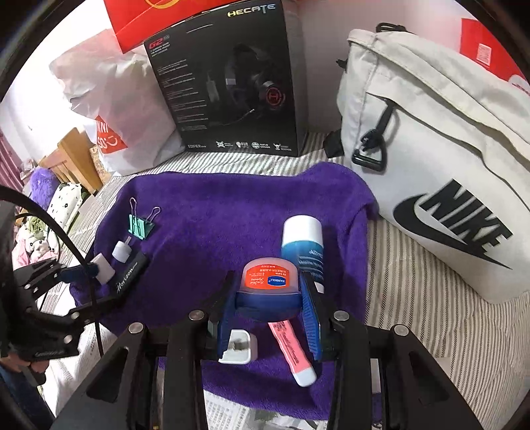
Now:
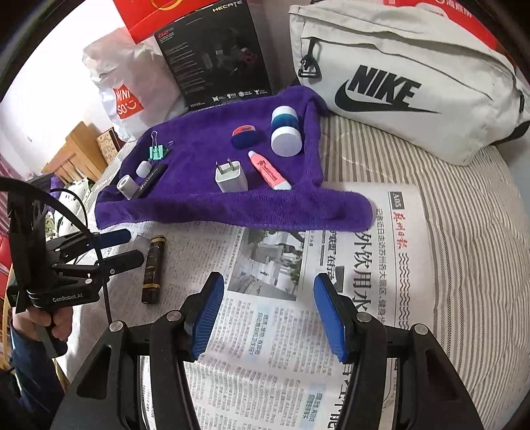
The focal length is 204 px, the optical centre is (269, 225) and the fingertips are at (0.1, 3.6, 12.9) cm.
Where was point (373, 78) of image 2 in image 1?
[461, 206]
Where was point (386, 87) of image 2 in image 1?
[471, 224]
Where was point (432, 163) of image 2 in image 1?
[475, 307]
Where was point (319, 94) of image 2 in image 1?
[374, 195]
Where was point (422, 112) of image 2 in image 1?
[495, 264]
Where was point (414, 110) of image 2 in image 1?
[487, 259]
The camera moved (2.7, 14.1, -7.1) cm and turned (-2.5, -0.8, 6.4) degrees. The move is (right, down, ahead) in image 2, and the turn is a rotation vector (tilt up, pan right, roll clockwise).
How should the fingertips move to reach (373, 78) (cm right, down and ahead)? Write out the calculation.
In image 1: (461, 206)
Lens distortion: too large to triangulate
Depth: about 17.7 cm
Right of the camera: about 12.7 cm
Down from the camera: about -17.9 cm
Offset = (right, down, depth) - fingertips = (12.7, -17.9, 17.7) - (0.1, 3.6, 12.9) = (12.6, -21.5, 4.8) cm
Is that point where the fingertips would close? no
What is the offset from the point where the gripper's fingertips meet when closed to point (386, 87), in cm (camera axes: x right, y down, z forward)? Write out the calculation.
In image 1: (471, 224)
Lens distortion: too large to triangulate
Depth: about 17.4 cm
Right of the camera: about 14.1 cm
Down from the camera: about -16.6 cm
Offset = (right, down, depth) - fingertips = (14.1, -16.6, 17.4) - (0.1, 3.6, 12.9) = (14.0, -20.2, 4.5) cm
Is that point where the fingertips would close? no
